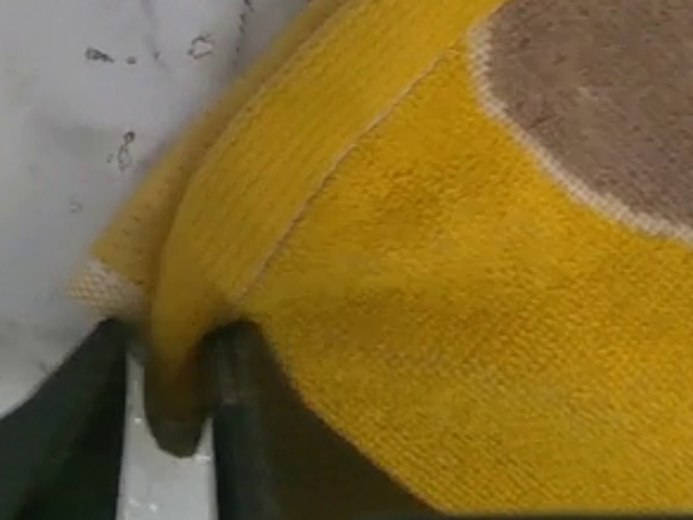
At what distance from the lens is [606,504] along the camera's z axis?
0.547 feet

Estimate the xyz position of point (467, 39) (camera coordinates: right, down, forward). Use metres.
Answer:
(0.016, -0.030, 0.139)

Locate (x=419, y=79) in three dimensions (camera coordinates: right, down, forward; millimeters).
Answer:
(9, -24, 139)

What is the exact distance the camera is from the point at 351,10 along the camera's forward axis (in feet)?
0.44

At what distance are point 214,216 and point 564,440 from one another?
0.07 m

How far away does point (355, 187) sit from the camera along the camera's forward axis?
0.467 ft

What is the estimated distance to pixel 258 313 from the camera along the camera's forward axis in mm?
145

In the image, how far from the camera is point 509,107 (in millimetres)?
144

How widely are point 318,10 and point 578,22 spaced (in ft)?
0.12

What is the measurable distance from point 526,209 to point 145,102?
0.06 metres

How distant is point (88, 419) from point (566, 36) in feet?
0.27

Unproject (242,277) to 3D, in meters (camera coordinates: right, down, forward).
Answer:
(-0.015, 0.002, 0.141)

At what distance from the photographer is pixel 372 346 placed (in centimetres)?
15.1

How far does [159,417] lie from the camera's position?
0.486ft

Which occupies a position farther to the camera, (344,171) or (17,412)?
(344,171)

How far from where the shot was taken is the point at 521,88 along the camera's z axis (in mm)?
143

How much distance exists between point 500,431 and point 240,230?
0.05 metres

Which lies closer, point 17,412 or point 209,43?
point 17,412

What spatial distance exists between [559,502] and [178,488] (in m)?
0.06

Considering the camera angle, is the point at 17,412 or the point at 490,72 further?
the point at 490,72

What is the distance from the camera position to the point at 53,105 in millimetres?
135
